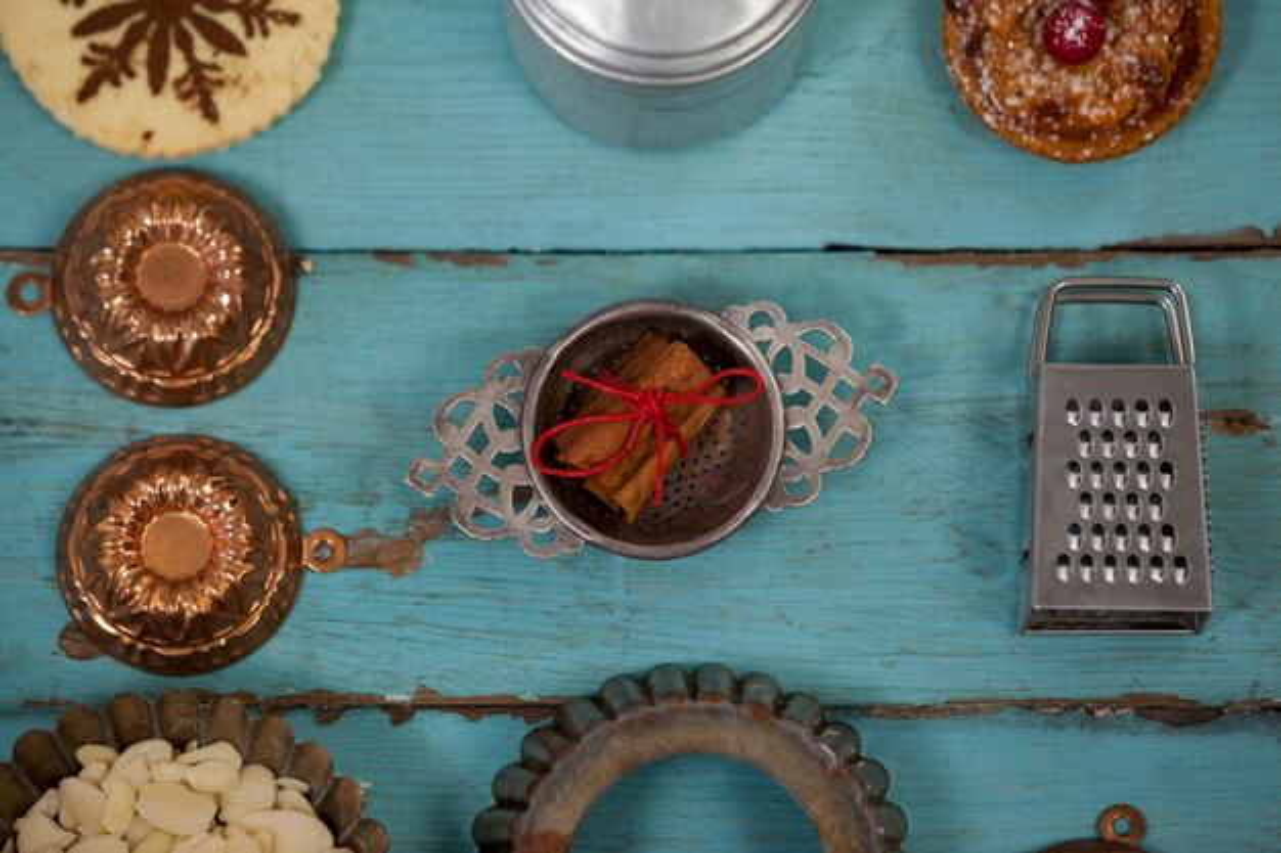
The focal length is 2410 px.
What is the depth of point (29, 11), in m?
0.687
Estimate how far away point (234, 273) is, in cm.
68.3
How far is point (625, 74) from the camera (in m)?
0.638
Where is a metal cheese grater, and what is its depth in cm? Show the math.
Position in the image: (1118, 479)
Endpoints: (1114, 279), (1118, 631)
Span in the image = √((1118 - 1114)² + (631 - 279)²) = 352 px
Physical span ≈ 9.7 cm
Depth = focal length · physical span / span in the image = 2410 · 9.7 / 352 = 66.4 cm
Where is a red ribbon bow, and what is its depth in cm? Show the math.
Position in the image: (641, 416)
Endpoints: (533, 453), (764, 381)
Span in the image = √((764 - 533)² + (453 - 381)²) = 242 px
Physical span ≈ 6.7 cm
Depth = focal length · physical span / span in the image = 2410 · 6.7 / 242 = 66.7 cm
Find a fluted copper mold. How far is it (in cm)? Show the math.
Position in the image: (185, 555)
Endpoints: (58, 565), (342, 543)
Span in the image = √((342 - 58)² + (565 - 543)²) = 285 px
Physical span ≈ 8.0 cm
Depth = focal length · physical span / span in the image = 2410 · 8.0 / 285 = 67.6 cm
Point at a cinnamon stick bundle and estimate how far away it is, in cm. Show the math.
Position in the image: (614, 436)
Endpoints: (594, 494), (688, 346)
Span in the image = √((688 - 594)² + (494 - 346)²) = 175 px
Physical span ≈ 4.8 cm
Depth = focal length · physical span / span in the image = 2410 · 4.8 / 175 = 66.1 cm
